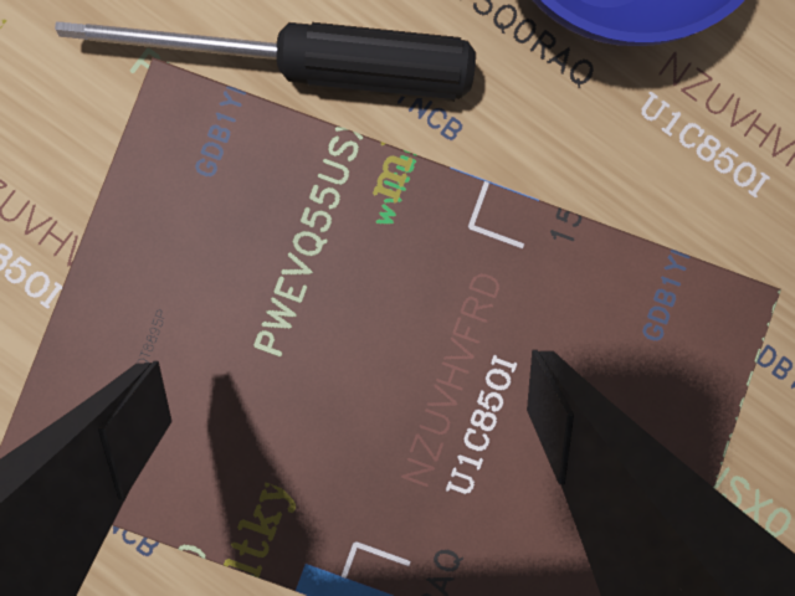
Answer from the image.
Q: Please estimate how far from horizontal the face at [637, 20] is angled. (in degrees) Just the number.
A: 39
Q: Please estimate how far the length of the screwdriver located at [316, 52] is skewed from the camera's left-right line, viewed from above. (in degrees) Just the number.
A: 5
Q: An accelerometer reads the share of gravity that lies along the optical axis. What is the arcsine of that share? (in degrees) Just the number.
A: 88
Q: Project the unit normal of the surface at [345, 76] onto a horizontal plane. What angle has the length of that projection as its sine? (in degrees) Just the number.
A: 69
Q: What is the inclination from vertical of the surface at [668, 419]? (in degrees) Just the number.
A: 90
